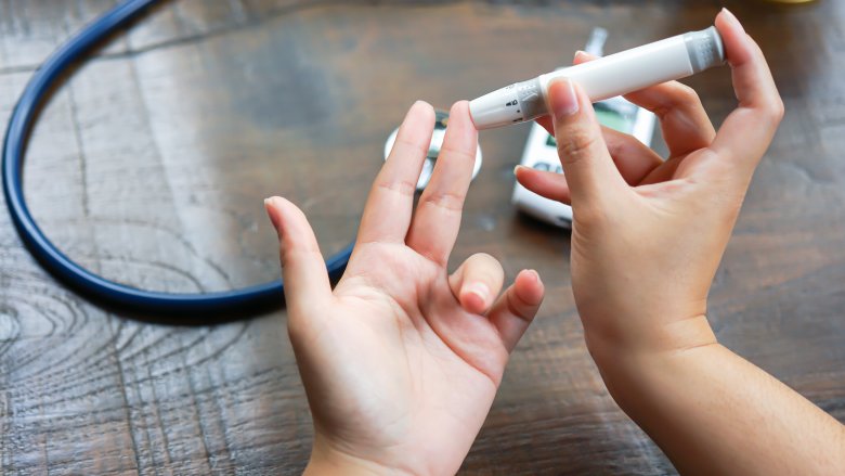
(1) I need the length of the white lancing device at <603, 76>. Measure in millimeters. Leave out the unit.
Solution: 98
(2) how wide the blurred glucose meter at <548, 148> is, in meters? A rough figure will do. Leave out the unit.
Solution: 0.05
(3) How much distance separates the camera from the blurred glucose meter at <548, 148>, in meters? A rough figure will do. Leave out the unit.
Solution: 0.57
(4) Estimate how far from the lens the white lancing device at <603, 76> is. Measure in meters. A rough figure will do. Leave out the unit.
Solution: 0.47
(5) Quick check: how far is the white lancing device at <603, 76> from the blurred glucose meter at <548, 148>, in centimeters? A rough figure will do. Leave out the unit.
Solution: 10
